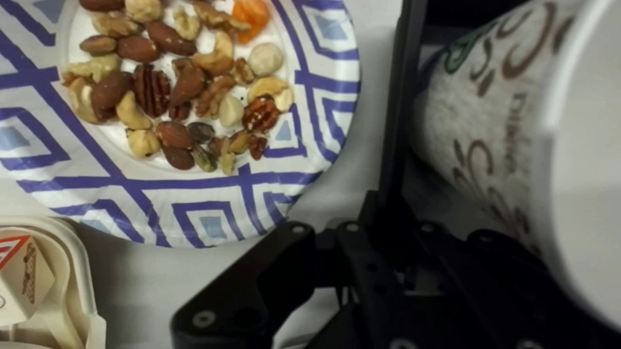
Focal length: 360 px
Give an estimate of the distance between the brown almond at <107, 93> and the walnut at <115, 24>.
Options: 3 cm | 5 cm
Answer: 3 cm
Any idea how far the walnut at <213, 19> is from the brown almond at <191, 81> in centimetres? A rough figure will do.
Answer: 3 cm.
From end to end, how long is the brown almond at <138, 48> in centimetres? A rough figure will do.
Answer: 2 cm.
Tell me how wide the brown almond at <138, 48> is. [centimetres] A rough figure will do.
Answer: 1 cm.
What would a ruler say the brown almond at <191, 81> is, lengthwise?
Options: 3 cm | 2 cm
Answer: 2 cm
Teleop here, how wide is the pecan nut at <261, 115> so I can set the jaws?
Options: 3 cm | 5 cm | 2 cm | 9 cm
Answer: 2 cm
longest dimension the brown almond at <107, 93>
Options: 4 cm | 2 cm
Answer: 2 cm
